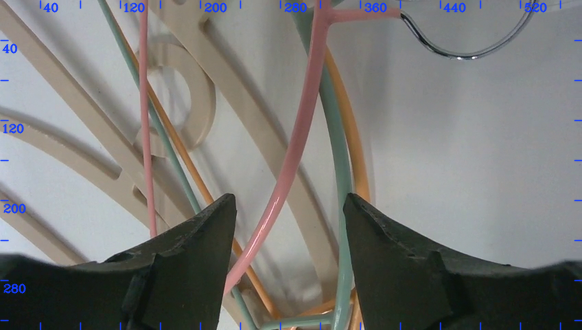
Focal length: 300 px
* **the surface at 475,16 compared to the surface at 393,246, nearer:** the surface at 393,246
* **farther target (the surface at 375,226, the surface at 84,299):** the surface at 375,226
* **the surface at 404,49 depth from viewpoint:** 16cm
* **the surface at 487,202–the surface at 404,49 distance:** 9cm
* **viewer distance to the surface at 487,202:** 16cm
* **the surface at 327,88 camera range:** 15cm
